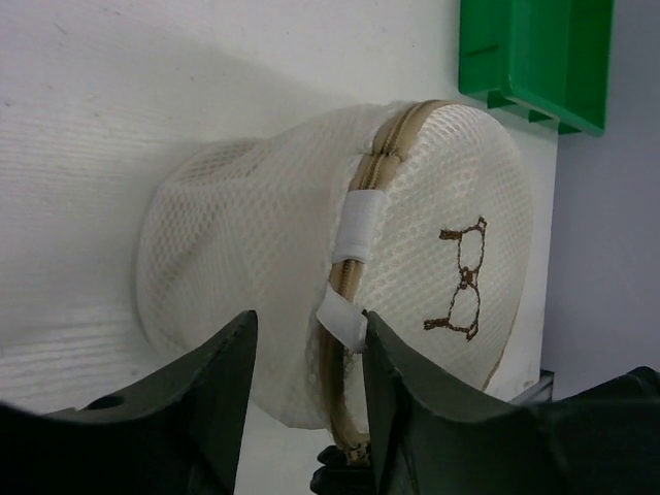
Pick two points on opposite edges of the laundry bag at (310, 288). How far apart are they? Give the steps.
Physical span ≈ 21.3 cm
Edges: (147, 333), (532, 227)
Span in pixels = √((532 − 147)² + (333 − 227)²) = 399 px
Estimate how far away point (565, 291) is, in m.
0.700
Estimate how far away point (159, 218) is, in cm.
20.0
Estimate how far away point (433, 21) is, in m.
0.386
